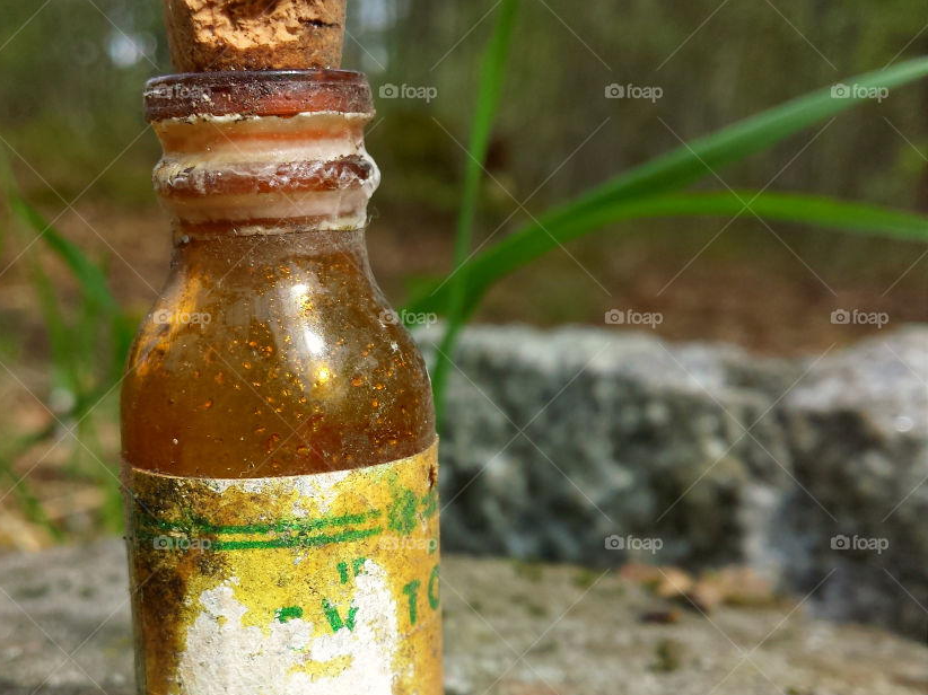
farther-by the blade of grass at 483,126 vs the small medicine bottle at 281,499 = 4.5 cm
estimated depth of the weathered paper label at 288,657 = 10.8 cm
distance from camera to the cork stopper at 253,3 = 10.7 cm
